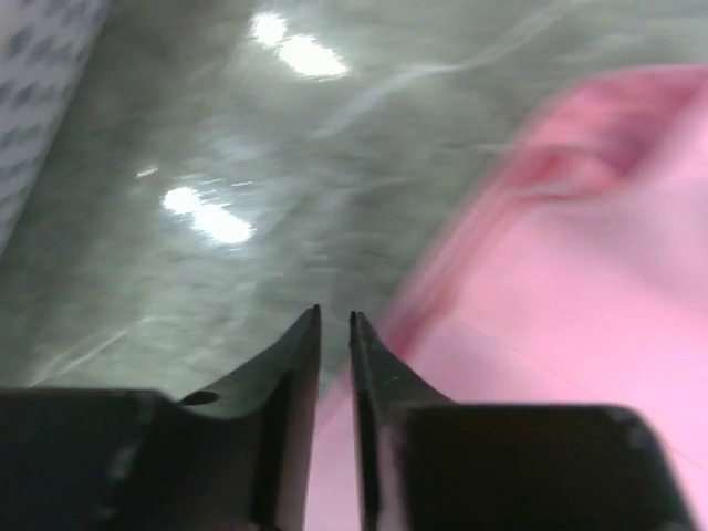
Input: Say the fabric @ (x=48, y=35) is blown leftward. Does it drift toward the edge or the middle of the image? Format: JSON
Output: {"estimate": "the edge"}
Input: Scanning sideways across the image, starting from which edge, left or right, would the pink cloth @ (x=564, y=290) turn up sooner? Format: JSON
Output: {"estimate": "right"}
